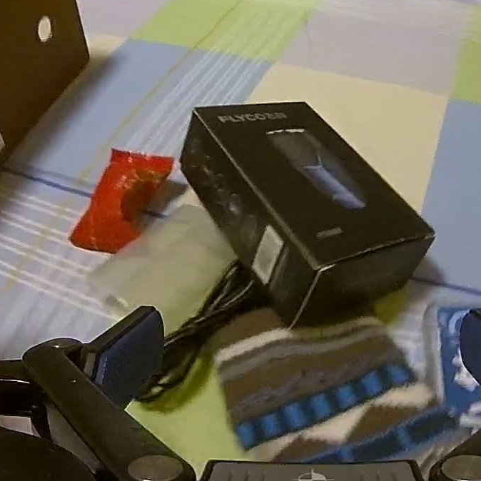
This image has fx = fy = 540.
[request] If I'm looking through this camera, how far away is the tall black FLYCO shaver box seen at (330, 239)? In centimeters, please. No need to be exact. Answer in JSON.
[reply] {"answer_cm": 24}
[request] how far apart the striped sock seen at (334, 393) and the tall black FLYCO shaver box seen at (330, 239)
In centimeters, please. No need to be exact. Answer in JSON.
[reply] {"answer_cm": 7}
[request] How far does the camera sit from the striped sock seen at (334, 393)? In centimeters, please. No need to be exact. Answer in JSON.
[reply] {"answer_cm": 22}
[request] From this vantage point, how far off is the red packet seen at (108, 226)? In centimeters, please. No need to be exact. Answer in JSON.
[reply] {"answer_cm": 30}
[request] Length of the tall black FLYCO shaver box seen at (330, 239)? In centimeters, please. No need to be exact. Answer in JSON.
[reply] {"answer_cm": 14}
